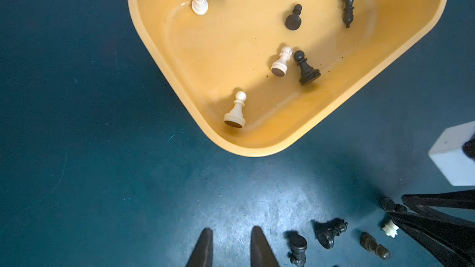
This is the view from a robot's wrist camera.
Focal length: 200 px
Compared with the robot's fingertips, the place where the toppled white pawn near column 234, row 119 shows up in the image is higher.
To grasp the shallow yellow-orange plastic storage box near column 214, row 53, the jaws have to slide left.
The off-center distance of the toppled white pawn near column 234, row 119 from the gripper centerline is 3 millimetres to the right.
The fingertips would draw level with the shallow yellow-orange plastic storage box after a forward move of 149 millimetres.
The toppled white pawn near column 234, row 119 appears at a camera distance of 192 millimetres.
